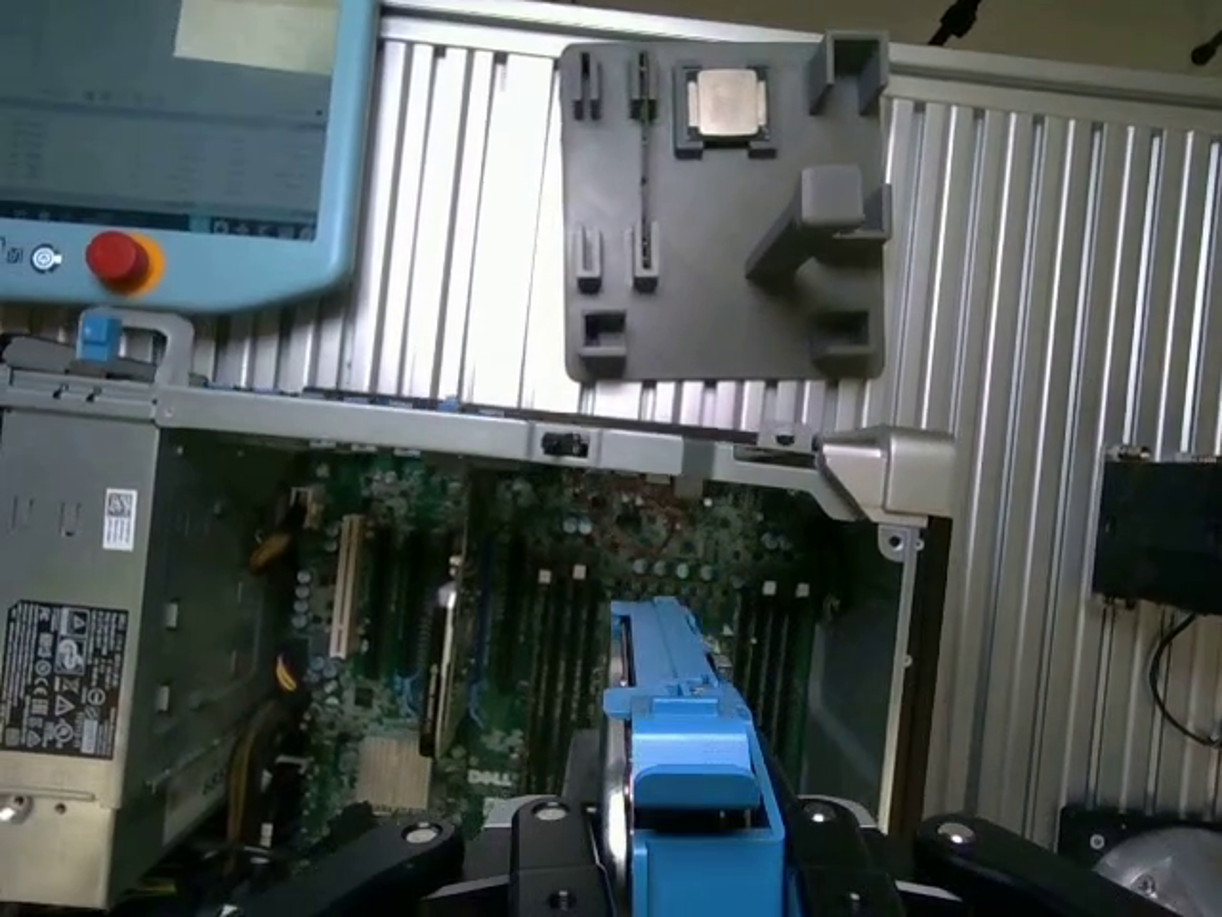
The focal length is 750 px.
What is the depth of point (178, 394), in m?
0.31
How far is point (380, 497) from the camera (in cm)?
46.7
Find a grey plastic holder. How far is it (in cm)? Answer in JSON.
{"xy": [728, 199], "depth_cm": 48.3}
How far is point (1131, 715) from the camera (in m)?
0.49
